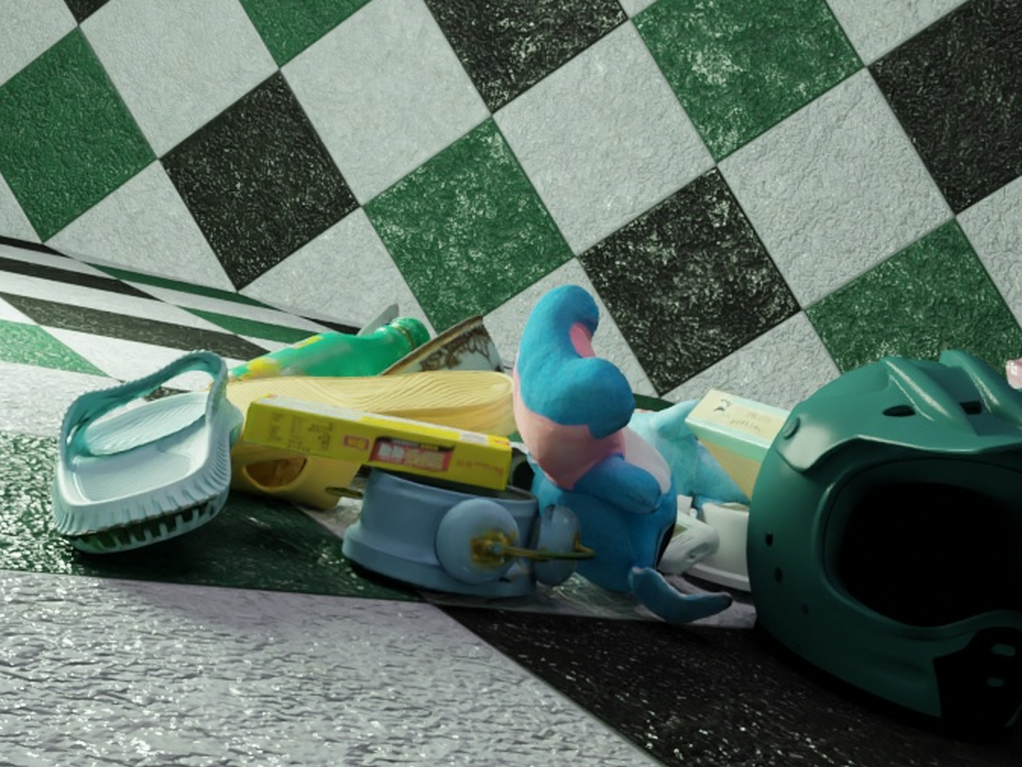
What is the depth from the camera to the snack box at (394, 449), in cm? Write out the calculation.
Edge pixels: (246, 417), (513, 466)
Real span parallel to the image plane ≈ 16.0 cm
Span in pixels = √((513 − 246)² + (466 − 417)²) = 271 px
Focal length ≈ 1390 px
Depth = focal length × real span / span in pixels = 1390 × 16.0 / 271 = 82.1 cm
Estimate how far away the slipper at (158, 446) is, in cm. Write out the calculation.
Edge pixels: (175, 359), (175, 538)
Real span parallel to the image plane ≈ 10.2 cm
Span in pixels = 538 − 359 = 179 px
Depth = focal length × real span / span in pixels = 1390 × 10.2 / 179 = 79.2 cm
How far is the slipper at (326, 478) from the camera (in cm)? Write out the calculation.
Edge pixels: (234, 446), (511, 435)
Real span parallel to the image plane ≈ 18.9 cm
Span in pixels = √((511 − 234)² + (446 − 435)²) = 277 px
Depth = focal length × real span / span in pixels = 1390 × 18.9 / 277 = 94.8 cm
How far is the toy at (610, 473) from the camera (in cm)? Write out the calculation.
Edge pixels: (541, 296), (691, 623)
Real span parallel to the image plane ≈ 22.3 cm
Span in pixels = √((691 − 541)² + (623 − 296)²) = 360 px
Depth = focal length × real span / span in pixels = 1390 × 22.3 / 360 = 86.1 cm
